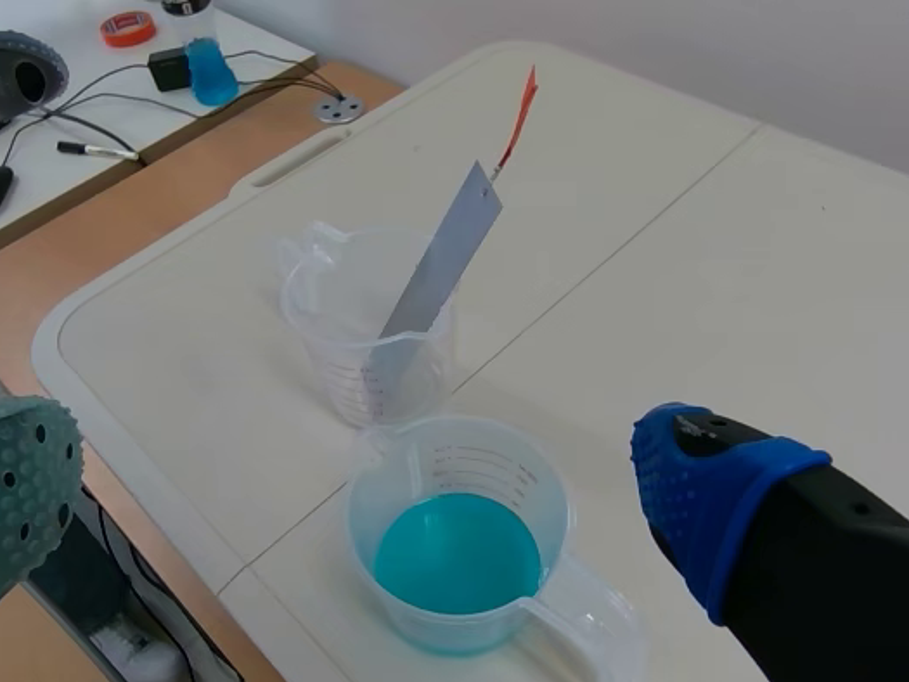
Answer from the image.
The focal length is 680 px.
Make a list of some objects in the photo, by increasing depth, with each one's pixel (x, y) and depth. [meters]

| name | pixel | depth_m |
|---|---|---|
| clear plastic measuring cup | [340, 289] | 0.399 |
| blue plastic bottle | [213, 83] | 1.015 |
| black power adapter | [168, 68] | 1.033 |

